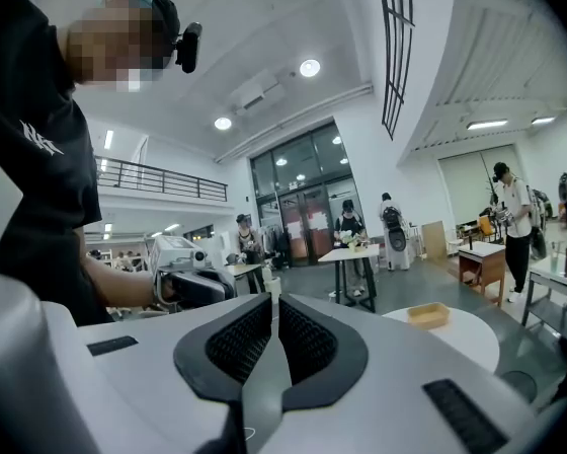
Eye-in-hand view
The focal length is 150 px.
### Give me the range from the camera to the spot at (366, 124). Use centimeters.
369.3 cm

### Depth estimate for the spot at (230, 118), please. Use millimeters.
4561 mm

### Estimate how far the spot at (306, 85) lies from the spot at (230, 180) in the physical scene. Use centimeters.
449.0 cm

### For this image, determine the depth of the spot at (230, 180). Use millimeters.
5996 mm

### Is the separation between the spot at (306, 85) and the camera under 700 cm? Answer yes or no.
yes

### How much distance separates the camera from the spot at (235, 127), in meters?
4.983 m

